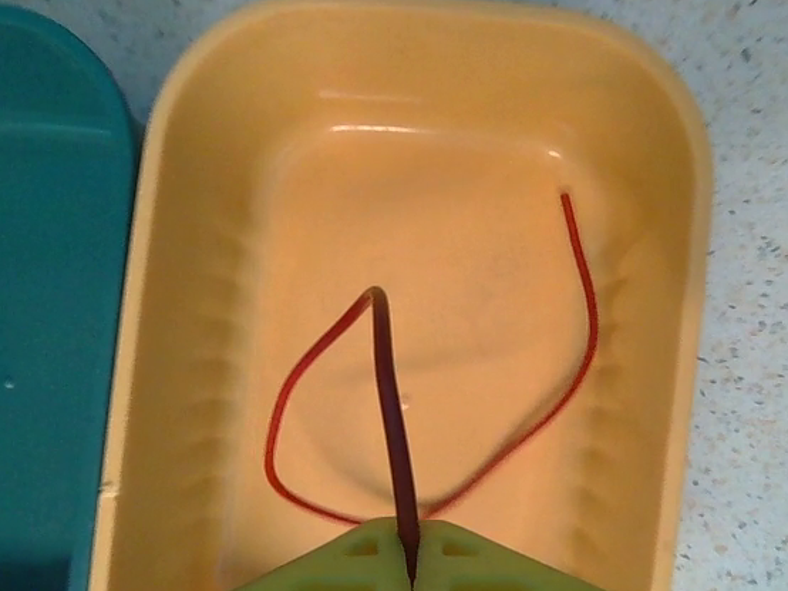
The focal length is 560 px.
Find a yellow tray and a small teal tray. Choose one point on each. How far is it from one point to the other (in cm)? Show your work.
Yellow tray: at (342, 145), depth ≈ 21.9 cm
Small teal tray: at (41, 141), depth ≈ 22.8 cm
Offset in the image plane ≈ 12.6 cm
Depth offset = 22.8 − 21.9 = 0.9 cm
Straight-line distance = √(offset in the image plane² + depth offset²) = √(12.6² + 0.9²) = 12.6 cm
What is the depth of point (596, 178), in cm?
20.4
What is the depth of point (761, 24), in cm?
21.7
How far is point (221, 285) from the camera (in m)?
0.21
